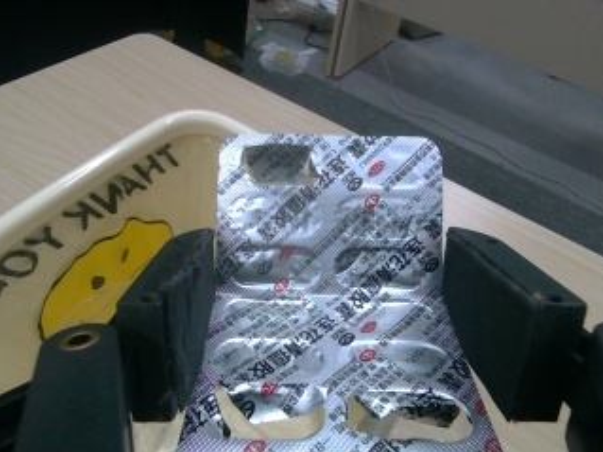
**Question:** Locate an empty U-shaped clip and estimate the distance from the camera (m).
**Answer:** I don't see the empty U-shaped clip anywhere in the frame.

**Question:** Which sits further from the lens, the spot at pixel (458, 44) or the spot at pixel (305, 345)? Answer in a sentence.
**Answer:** Of the spot at pixel (305, 345) and the spot at pixel (458, 44), the more remote from the camera is the spot at pixel (458, 44).

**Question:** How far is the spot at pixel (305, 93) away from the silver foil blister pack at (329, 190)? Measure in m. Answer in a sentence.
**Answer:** Measured in 3D, the distance from the spot at pixel (305, 93) to the silver foil blister pack at (329, 190) is 1.57 meters.

